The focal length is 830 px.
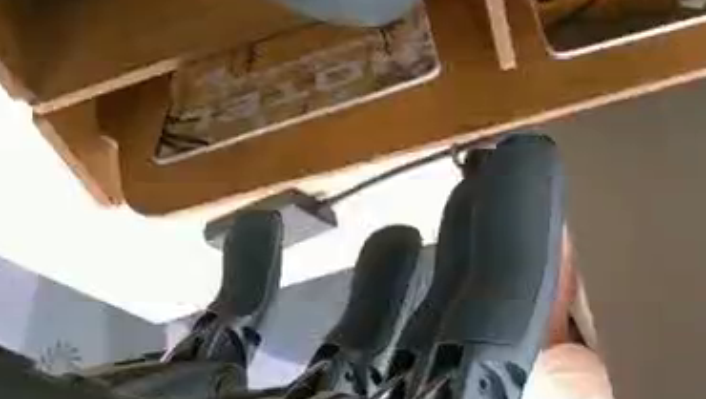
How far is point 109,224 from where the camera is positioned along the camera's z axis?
1.676ft

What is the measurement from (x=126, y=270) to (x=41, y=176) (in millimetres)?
136

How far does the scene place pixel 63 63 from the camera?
7.52 inches

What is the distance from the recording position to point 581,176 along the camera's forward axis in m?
0.380

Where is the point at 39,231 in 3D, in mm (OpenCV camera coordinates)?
(-182, 20, 502)

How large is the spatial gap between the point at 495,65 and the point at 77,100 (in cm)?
9.4

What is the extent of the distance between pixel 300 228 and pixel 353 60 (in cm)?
36.8

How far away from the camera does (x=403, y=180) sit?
0.524m

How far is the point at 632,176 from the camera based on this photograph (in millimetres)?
369

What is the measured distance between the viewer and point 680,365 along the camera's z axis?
0.309m

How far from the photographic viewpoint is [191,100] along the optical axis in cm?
17.0

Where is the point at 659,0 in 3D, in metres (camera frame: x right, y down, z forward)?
(0.057, -0.037, 0.149)

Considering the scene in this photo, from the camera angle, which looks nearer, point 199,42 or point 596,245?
point 199,42

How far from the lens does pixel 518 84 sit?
18.9 cm

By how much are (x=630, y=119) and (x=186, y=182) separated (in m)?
0.257

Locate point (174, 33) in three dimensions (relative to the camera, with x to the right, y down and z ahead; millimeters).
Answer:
(-38, -36, 187)

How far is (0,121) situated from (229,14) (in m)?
0.249

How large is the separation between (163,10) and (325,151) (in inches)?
1.87

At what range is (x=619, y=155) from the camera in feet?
1.243
